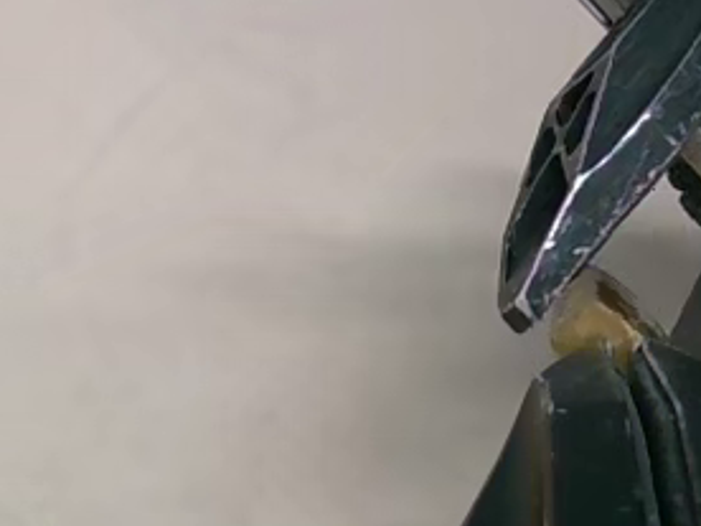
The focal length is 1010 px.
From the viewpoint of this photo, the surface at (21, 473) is 0.177 m away.
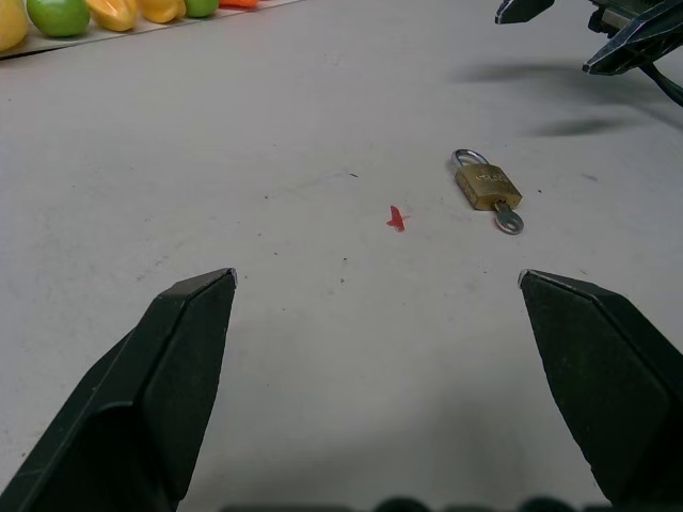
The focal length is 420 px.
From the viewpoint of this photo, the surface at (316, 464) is 0.105 m away.
